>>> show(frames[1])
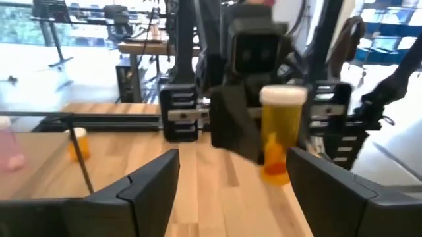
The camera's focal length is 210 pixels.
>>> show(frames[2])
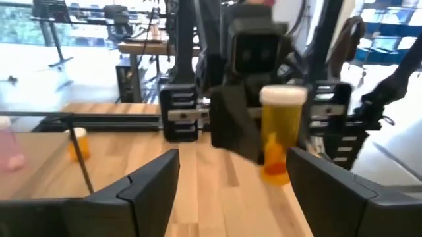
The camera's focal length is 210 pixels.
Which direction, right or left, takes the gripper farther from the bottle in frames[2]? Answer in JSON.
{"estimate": "right"}

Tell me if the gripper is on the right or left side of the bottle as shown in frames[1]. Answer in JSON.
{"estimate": "right"}

